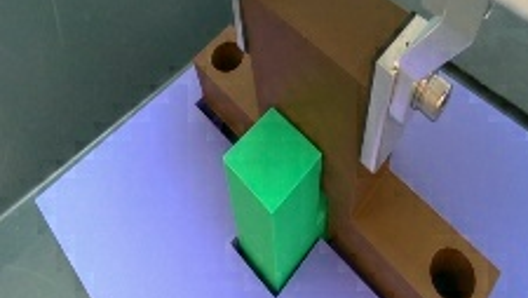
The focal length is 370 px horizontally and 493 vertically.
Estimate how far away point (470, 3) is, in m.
0.089
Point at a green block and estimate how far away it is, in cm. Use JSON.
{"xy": [273, 195], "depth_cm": 14.5}
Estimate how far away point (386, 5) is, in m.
0.131
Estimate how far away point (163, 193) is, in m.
0.208
